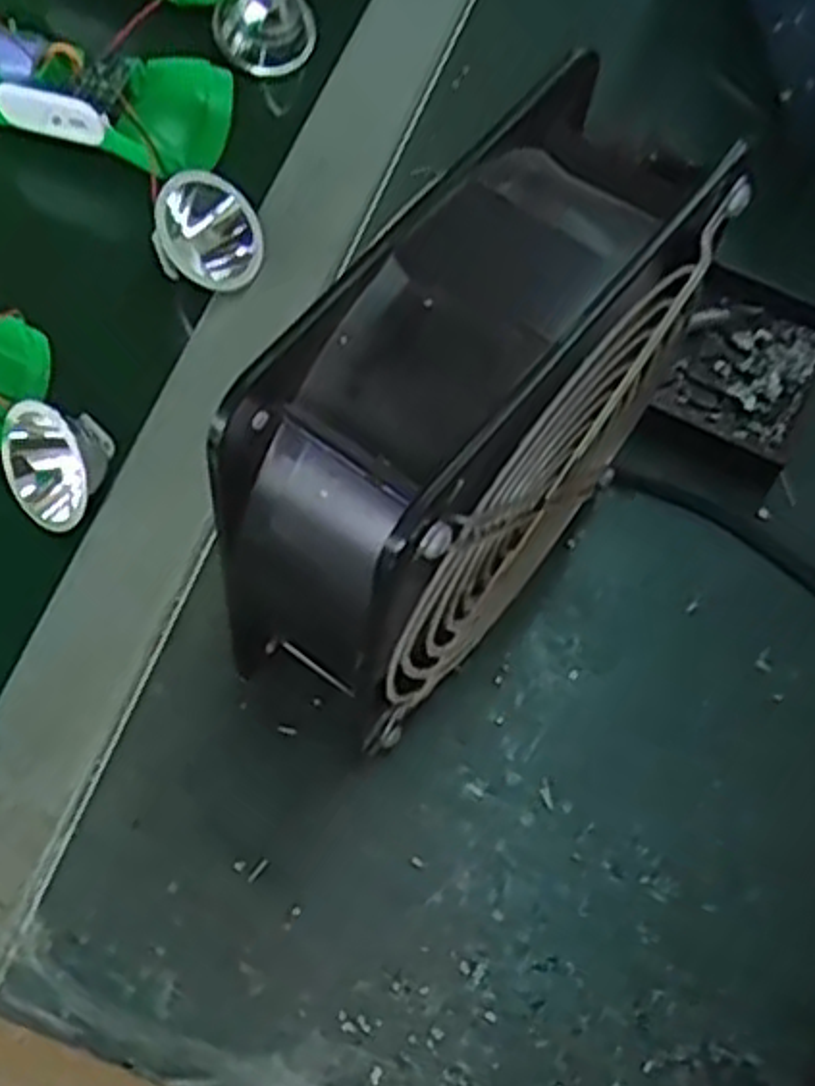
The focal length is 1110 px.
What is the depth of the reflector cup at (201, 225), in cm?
40.6
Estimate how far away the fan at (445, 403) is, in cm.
31.0
